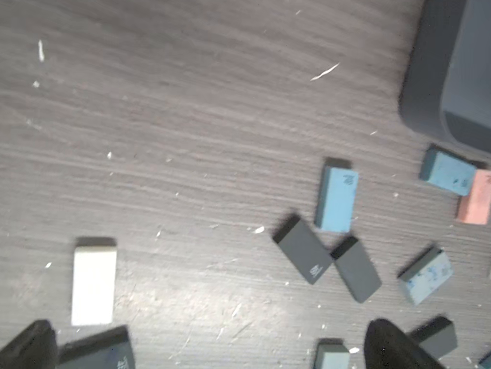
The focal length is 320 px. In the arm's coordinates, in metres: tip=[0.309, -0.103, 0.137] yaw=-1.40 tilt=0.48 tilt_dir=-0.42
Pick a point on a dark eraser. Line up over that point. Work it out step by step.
Dark eraser: pixel (95, 362)
Spot straight below the gripper: (152, 226)
Offset right in the image ≈ -0.037 m
Offset up in the image ≈ -0.077 m
Image right, in the arm's axes = (cos(yaw), sin(yaw)) = (cos(-1.40), sin(-1.40)) = (0.170, -0.985)
Image up, in the arm's axes = (-sin(yaw), cos(yaw)) = (0.985, 0.170)
Move = offset right · image right + offset up · image up = -0.037 · (0.170, -0.985) + (-0.077) · (0.985, 0.170) = (-0.082, 0.023) m
Goal = tip + move = (0.309, -0.103) + (-0.082, 0.023) = (0.227, -0.080) m
Length of the move = √((-0.082)² + 0.023²) = 0.085 m
Lined up before the move (within 0.02 m)? 0.085 ≥ 0.02, so no
